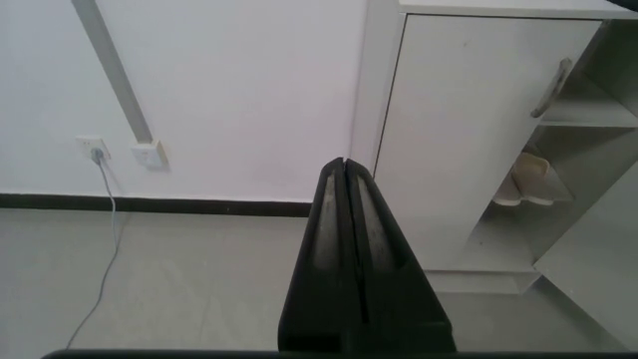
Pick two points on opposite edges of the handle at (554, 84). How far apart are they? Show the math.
True size ≈ 8.8 cm
Edges: (537, 116), (569, 59)
Size in pixels = √((569 − 537)² + (116 − 59)²) = 65 px
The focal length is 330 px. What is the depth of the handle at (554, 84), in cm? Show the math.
Depth = focal length × true size ÷ size in pixels = 330 × 8.8 ÷ 65 = 44.7 cm
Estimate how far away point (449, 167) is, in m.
0.584
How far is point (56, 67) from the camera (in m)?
0.770
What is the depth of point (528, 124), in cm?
52.0
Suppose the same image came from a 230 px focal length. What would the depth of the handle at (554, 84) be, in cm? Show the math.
Depth = focal length × true size ÷ size in pixels = 230 × 8.8 ÷ 65 = 31.1 cm
